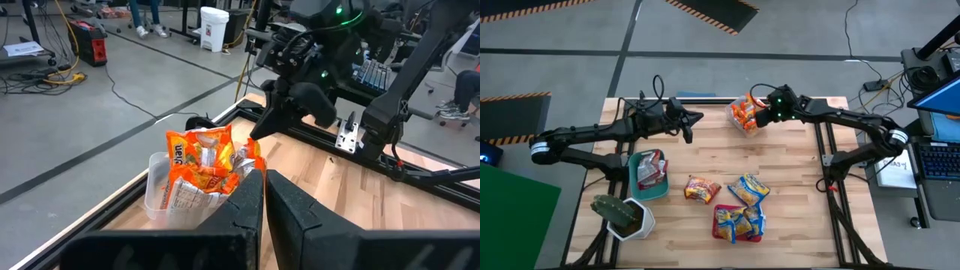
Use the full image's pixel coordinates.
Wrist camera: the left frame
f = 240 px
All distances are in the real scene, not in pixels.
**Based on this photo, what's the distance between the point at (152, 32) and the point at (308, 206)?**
4.85 m

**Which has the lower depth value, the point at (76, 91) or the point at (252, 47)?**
the point at (252, 47)

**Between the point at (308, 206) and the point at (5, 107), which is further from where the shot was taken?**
the point at (5, 107)

